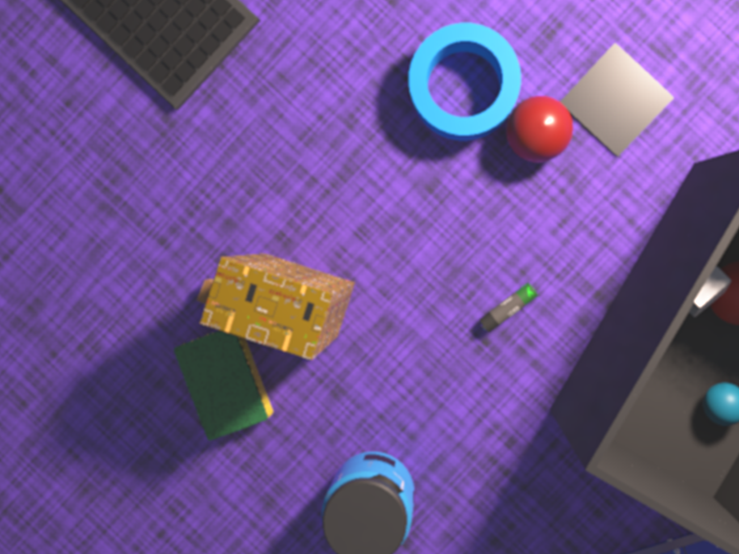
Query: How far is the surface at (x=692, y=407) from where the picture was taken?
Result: 82.3 centimeters
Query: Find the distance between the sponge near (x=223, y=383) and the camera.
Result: 84.2 centimeters
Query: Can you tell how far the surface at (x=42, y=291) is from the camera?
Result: 88.6 centimeters
